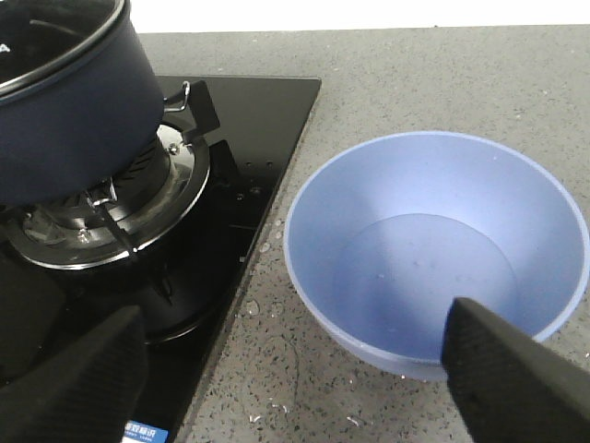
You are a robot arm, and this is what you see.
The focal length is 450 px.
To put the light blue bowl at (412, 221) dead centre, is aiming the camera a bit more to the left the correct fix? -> no
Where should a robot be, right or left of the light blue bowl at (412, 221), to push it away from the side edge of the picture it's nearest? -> right
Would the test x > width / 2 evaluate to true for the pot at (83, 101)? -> no
